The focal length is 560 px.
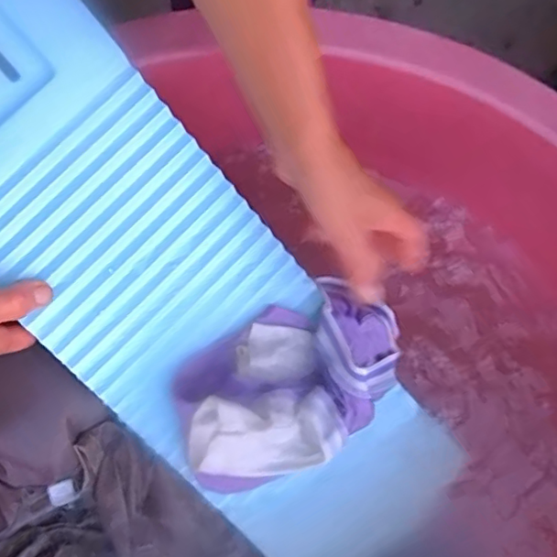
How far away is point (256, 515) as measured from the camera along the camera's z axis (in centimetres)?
45.1

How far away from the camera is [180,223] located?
0.41m

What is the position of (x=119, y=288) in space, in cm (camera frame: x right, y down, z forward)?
(-11.8, 0.7, 39.7)

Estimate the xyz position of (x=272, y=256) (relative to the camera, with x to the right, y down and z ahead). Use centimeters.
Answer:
(-0.8, -1.6, 44.0)

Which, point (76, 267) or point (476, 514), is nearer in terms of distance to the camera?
point (76, 267)

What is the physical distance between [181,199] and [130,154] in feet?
0.16

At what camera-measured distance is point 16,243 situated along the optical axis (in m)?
0.37

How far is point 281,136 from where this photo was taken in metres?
0.37

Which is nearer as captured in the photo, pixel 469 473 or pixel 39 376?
pixel 39 376

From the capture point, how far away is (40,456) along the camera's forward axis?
0.41 metres

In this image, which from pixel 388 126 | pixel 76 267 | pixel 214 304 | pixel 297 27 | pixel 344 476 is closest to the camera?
pixel 297 27

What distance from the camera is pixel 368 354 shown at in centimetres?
45.9

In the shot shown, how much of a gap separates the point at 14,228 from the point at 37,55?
4.62 inches

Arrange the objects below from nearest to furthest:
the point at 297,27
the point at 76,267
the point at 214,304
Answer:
the point at 297,27 → the point at 76,267 → the point at 214,304

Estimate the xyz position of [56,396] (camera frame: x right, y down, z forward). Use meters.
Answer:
(-0.172, 0.091, 0.404)

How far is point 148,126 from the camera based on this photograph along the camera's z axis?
39.3 cm

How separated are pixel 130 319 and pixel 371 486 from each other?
246mm

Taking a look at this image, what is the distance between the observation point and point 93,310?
391mm

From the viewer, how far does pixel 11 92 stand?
0.36 metres

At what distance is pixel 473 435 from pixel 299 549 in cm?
17.1

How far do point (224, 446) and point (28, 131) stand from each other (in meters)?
0.26

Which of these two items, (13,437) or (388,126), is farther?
(388,126)

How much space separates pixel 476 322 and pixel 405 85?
0.21 metres
